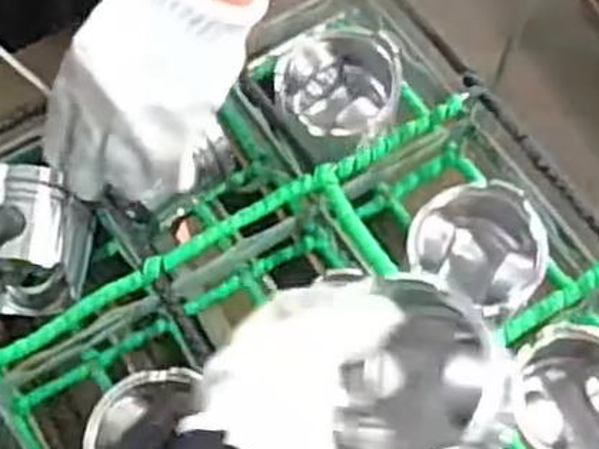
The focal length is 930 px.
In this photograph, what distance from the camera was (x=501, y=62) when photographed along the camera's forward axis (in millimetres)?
1682

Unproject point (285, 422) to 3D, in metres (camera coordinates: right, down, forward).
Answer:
(-0.007, 0.095, 0.442)

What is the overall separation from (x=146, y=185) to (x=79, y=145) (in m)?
0.05

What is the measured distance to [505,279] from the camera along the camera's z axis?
0.62 m

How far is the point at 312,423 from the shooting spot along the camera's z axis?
1.466 ft

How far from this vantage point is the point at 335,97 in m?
0.73

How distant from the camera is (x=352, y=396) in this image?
18.08 inches

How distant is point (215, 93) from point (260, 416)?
20.5cm

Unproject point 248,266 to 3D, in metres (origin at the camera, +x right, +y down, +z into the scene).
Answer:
(-0.039, 0.032, 0.694)

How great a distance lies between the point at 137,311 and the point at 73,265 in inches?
2.17

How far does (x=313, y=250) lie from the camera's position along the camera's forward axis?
2.328 ft

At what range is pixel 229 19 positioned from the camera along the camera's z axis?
1.729ft

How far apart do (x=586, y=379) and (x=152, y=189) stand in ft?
1.03

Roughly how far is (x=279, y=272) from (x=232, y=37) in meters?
0.22

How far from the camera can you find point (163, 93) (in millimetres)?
526

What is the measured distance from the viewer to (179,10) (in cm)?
50.9

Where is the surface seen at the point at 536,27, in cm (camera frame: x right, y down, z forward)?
(40.7, -33.9, 163.9)
